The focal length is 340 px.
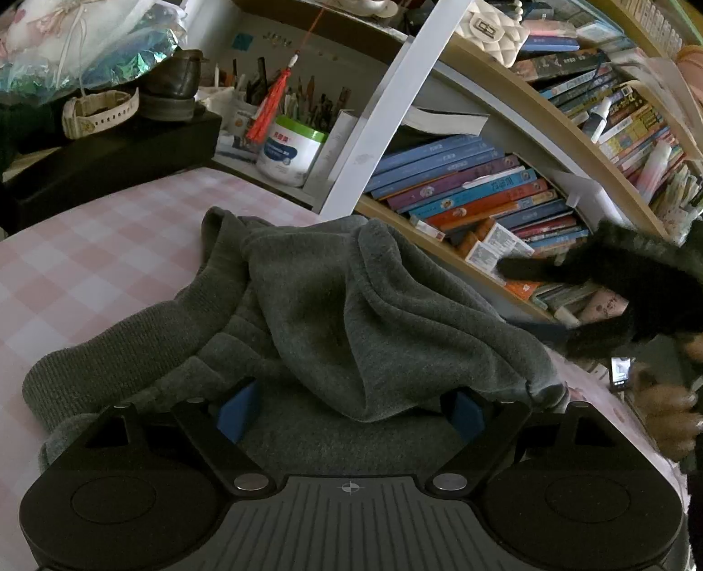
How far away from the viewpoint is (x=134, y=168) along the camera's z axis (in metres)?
0.279

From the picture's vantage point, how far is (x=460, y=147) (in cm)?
49.4

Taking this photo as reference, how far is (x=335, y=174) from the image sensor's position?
0.454 m

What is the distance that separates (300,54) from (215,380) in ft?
2.358

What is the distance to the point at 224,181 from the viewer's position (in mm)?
400

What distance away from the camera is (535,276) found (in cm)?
16.5

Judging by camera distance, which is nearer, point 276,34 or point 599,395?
point 599,395

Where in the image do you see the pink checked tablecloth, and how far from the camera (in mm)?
(79,242), 173 mm

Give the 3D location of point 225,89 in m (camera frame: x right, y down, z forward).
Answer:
(-0.215, -0.340, 0.486)

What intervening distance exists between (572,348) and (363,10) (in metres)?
0.478

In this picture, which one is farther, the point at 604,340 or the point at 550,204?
the point at 550,204

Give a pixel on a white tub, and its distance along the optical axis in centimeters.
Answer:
(288, 151), 48.1 centimeters

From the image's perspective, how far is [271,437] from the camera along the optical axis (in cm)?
12.4

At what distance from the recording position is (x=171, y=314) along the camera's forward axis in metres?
0.136

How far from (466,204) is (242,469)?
53.7 centimetres

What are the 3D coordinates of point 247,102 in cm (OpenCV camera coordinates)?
(-18.9, -33.9, 54.0)

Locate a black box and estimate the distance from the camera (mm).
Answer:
(102, 165), 235 mm

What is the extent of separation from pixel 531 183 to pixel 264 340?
1.737 feet

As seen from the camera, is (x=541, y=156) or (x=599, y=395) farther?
(x=541, y=156)

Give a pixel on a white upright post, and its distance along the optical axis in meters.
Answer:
(388,101), 0.392 meters

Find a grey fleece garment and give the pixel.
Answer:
(333, 314)

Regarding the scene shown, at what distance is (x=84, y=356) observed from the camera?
94mm

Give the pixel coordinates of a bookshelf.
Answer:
[487, 192]
